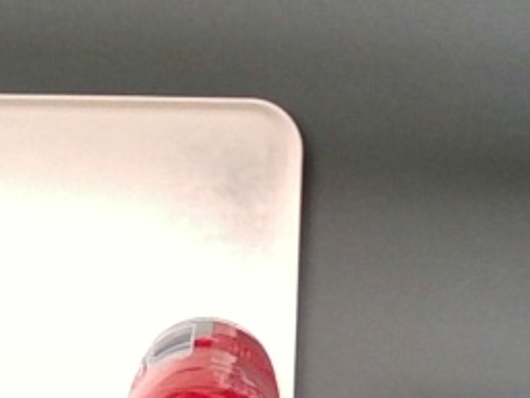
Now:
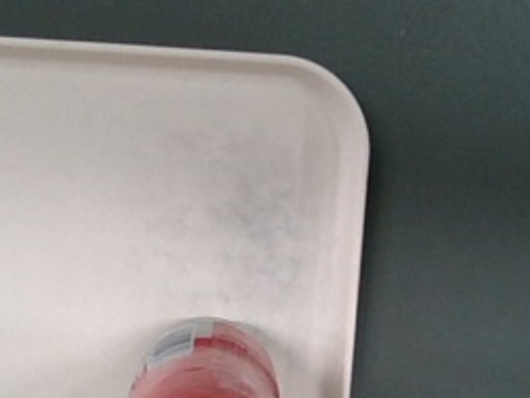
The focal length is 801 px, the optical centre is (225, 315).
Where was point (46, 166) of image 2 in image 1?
[119, 167]
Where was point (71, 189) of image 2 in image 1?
[133, 179]
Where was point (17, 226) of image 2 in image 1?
[103, 202]
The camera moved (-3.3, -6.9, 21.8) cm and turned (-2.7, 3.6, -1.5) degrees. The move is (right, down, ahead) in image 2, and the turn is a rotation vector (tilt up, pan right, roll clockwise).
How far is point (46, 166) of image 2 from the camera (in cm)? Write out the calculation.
Match in image 1: (119, 167)
Lens distortion: small
Without the rotation = (119, 167) rotated by (2.7, -3.6, 1.5) degrees = (70, 122)
Disparity in y = 122 − 166 = -44 px
Pixels from centre = 122 − 315 = -193 px
Depth = (focal length × move down − pixels from centre × move ahead) / disparity = (801 × (-6.9) − (-193) × 21.8) / (-44) = (-5526.9 − (-4207.4)) / (-44) = -1319.5 / (-44) = 30.0 cm
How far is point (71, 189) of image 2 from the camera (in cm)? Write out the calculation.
Match in image 1: (133, 179)
Lens distortion: small
Without the rotation = (133, 179) rotated by (2.7, -3.6, 1.5) degrees = (85, 135)
Disparity in y = 135 − 189 = -54 px
Pixels from centre = 135 − 315 = -180 px
Depth = (focal length × move down − pixels from centre × move ahead) / disparity = (801 × (-6.9) − (-180) × 21.8) / (-54) = (-5526.9 − (-3924)) / (-54) = -1602.9 / (-54) = 29.7 cm
